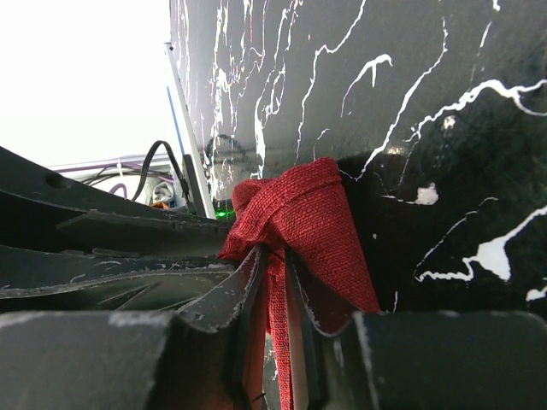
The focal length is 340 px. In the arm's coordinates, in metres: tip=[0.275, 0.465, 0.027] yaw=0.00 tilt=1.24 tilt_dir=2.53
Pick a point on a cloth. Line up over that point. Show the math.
Cloth: at (299, 209)
Spot straight below the gripper: (272, 252)
Offset right in the image ~ 0.037 m
Offset up in the image ~ 0.031 m
Image right, in the arm's axes = (cos(yaw), sin(yaw)) = (cos(0.00), sin(0.00)) = (1.000, 0.000)
Image up, in the arm's axes = (-sin(yaw), cos(yaw)) = (0.000, 1.000)
Move = offset right * image right + offset up * image up = 0.037 * (1.000, 0.000) + 0.031 * (0.000, 1.000) = (0.037, 0.031) m
Target = tip + move = (0.275, 0.465) + (0.037, 0.031) = (0.312, 0.496) m
Distance to move = sqrt(0.037**2 + 0.031**2) = 0.048 m
Lined up before the move (within 0.02 m)? 0.048 >= 0.02, so no
